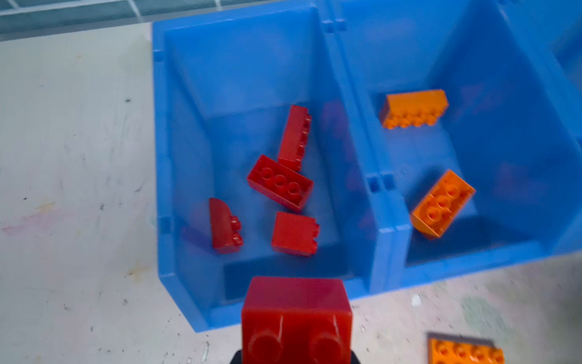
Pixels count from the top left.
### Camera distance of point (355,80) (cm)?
Roughly 20.9 cm from the viewpoint.

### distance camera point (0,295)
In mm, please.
About 265 mm from the camera.

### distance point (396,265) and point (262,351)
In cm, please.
Around 14.4 cm.

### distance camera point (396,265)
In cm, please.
It's about 18.8 cm away.

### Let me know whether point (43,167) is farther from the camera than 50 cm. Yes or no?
no

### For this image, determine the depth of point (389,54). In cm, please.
Somewhere near 29.2 cm.

